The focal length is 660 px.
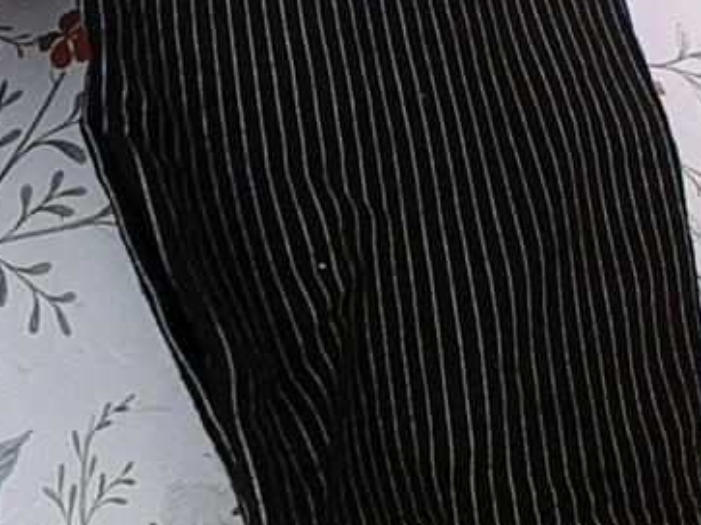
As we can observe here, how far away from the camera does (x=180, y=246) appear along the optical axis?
0.161 meters

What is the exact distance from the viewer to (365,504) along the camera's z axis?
0.490 ft

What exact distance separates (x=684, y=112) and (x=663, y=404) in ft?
0.327

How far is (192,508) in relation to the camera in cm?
14.7

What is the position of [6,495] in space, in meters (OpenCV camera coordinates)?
(-0.083, 0.058, 0.139)

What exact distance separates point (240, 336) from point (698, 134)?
164 millimetres

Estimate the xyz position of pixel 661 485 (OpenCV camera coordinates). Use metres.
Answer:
(0.086, 0.060, 0.159)

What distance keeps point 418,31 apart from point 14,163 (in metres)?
0.120

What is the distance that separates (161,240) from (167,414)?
1.71 inches

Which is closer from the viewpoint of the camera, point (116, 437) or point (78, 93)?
point (116, 437)

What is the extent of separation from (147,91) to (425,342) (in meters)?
0.099

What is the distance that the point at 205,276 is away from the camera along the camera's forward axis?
0.160 m

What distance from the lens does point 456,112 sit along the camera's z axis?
17.8cm

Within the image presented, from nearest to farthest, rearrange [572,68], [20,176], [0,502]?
[0,502]
[20,176]
[572,68]

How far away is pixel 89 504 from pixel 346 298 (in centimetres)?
8.1

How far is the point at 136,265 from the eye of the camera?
6.25 inches

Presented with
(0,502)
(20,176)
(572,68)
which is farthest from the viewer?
(572,68)

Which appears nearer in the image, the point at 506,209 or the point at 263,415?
the point at 263,415

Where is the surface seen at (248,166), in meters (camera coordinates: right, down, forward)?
(-0.026, -0.025, 0.167)

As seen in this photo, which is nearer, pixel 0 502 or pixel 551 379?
pixel 0 502

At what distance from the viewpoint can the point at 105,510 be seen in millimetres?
143

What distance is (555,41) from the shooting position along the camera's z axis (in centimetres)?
18.9

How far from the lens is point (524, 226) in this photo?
172 mm
